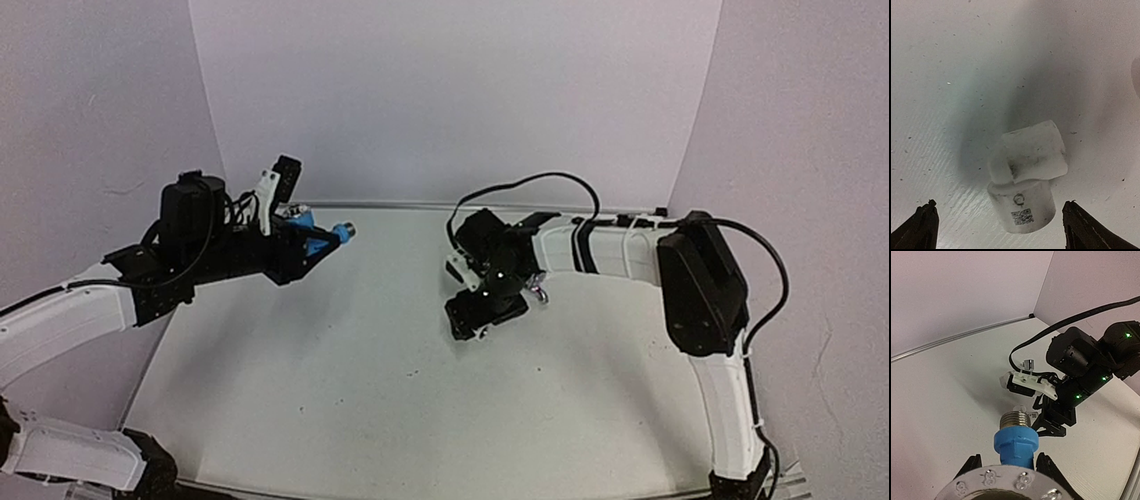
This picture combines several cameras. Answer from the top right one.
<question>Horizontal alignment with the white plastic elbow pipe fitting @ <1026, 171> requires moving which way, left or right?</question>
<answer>right</answer>
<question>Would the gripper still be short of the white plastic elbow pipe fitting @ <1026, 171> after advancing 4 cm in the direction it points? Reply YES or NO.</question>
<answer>NO</answer>
